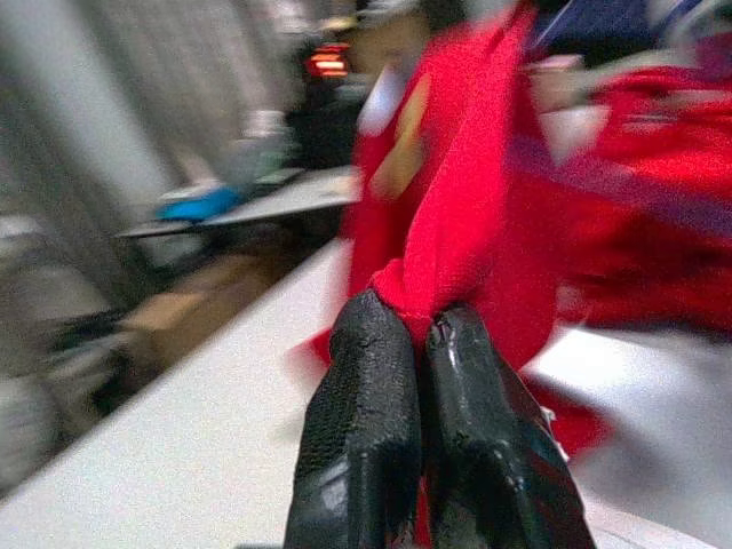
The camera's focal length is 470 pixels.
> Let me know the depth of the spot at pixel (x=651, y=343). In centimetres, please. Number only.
33.3
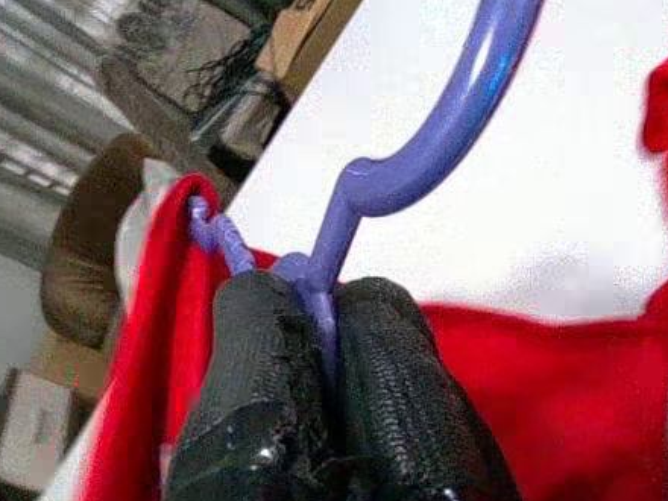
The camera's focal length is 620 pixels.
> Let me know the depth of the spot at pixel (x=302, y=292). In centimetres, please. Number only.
9.2
